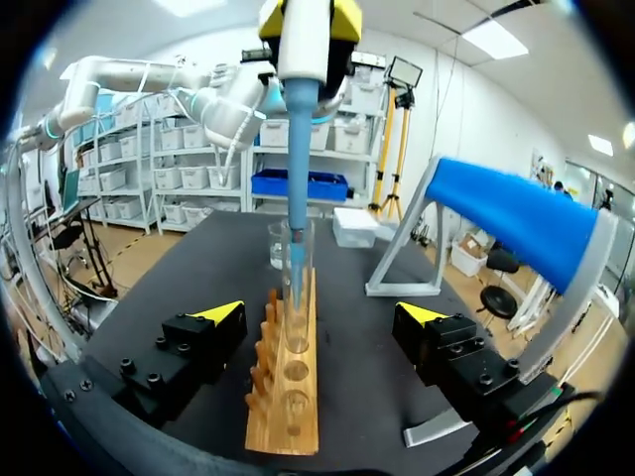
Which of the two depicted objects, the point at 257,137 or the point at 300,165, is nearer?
the point at 300,165

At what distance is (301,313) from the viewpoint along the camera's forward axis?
0.149 meters

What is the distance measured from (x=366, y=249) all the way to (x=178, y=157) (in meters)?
2.619

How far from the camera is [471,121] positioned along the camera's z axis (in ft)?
6.587

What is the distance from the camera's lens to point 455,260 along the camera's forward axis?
196.1 cm

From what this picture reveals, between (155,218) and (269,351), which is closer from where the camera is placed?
(269,351)

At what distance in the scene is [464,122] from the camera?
6.639 feet

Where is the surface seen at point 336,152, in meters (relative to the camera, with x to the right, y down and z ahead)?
(0.125, -0.674, 1.681)

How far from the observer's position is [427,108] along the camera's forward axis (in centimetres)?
196.8

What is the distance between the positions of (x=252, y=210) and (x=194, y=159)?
3.662 ft

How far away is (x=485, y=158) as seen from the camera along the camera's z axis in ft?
7.249

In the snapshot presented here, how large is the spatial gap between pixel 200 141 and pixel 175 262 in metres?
1.755

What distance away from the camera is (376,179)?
1713mm

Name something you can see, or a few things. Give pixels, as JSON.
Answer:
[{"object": "clear tube", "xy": [295, 312]}]

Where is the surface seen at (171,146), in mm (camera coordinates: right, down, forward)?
(-1561, -887, 1618)

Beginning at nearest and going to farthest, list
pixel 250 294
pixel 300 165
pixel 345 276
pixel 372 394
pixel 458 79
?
pixel 300 165
pixel 372 394
pixel 250 294
pixel 345 276
pixel 458 79

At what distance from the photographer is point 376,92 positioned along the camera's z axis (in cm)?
146.5

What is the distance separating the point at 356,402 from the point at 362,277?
0.274 meters
